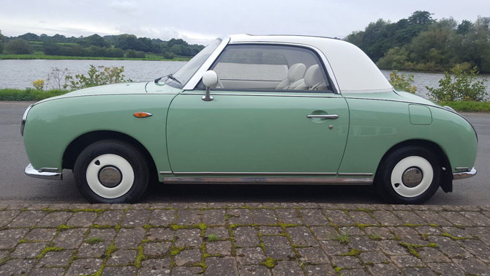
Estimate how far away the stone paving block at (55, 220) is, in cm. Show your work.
Edge pixels: (38, 225), (71, 213)
Real size ≈ 27.5 cm
Size in pixels = √((71 − 38)² + (225 − 213)²) = 35 px
Focal length ≈ 380 px
Distance from the camera = focal length × real size ÷ size in pixels = 380 × 27.5 ÷ 35 = 298.6 cm
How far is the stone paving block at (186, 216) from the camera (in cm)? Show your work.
Edge pixels: (176, 220), (200, 220)
Real size ≈ 19.7 cm
Size in pixels = 200 − 176 = 24 px
Distance from the camera = focal length × real size ÷ size in pixels = 380 × 19.7 ÷ 24 = 311.9 cm
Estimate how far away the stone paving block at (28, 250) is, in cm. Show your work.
Edge pixels: (10, 256), (45, 243)
Real size ≈ 24.5 cm
Size in pixels = √((45 − 10)² + (256 − 243)²) = 37 px
Distance from the camera = focal length × real size ÷ size in pixels = 380 × 24.5 ÷ 37 = 251.6 cm
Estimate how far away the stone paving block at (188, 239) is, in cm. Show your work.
Edge pixels: (176, 240), (202, 238)
Real size ≈ 18.5 cm
Size in pixels = √((202 − 176)² + (240 − 238)²) = 26 px
Distance from the camera = focal length × real size ÷ size in pixels = 380 × 18.5 ÷ 26 = 270.4 cm
